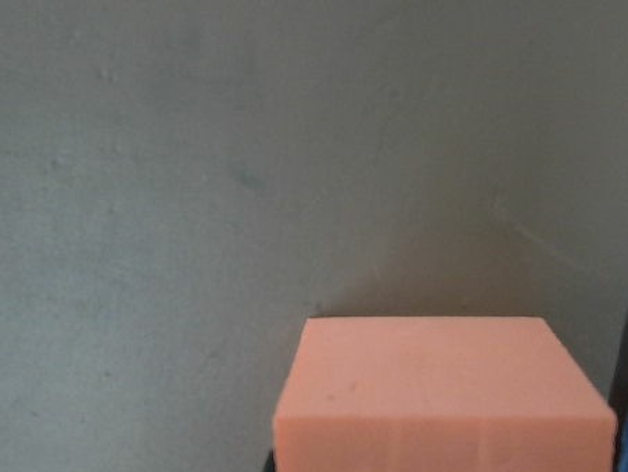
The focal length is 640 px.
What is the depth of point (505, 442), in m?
0.11
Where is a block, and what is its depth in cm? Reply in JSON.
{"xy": [447, 444], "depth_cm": 11.3}
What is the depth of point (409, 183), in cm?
16.3
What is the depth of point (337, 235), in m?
0.17
